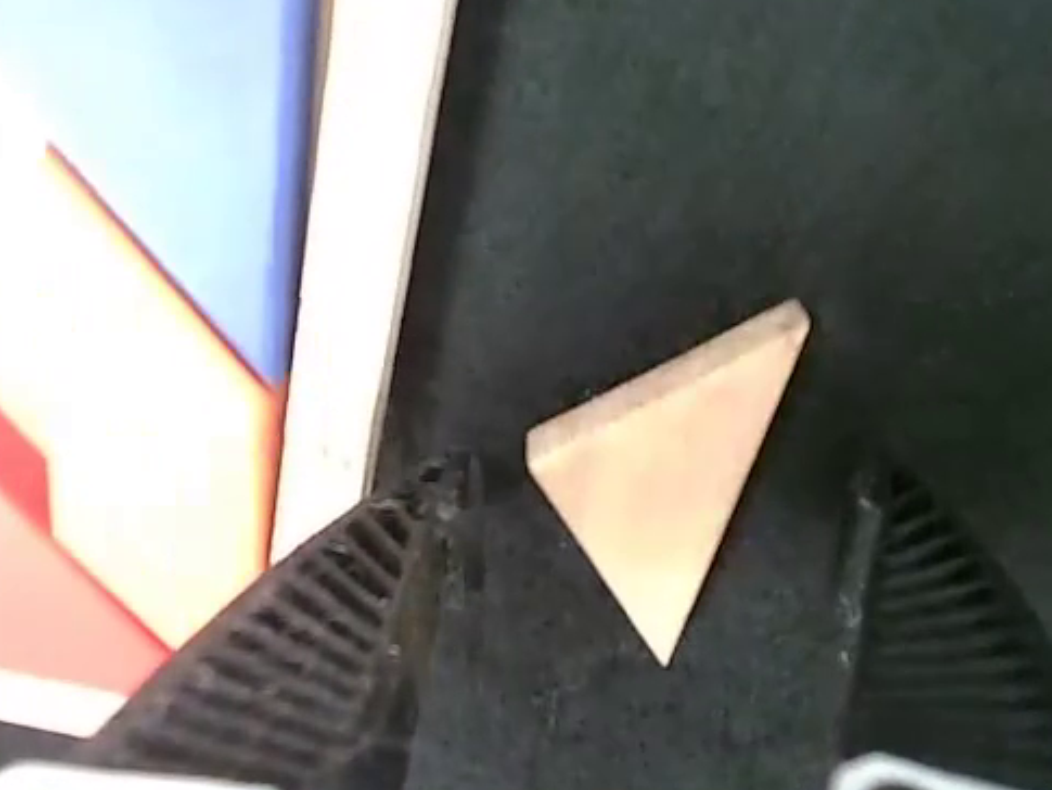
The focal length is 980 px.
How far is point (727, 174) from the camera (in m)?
0.103
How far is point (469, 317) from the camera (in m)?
0.110
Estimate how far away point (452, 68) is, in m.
0.099
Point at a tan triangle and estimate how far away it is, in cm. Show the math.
Position in the image: (677, 465)
Edges: (567, 413), (742, 488)
Span in pixels = √((742 - 567)² + (488 - 413)²) = 190 px
Actual span ≈ 2.2 cm
Depth = focal length · actual span / span in pixels = 980 · 2.2 / 190 = 11.3 cm
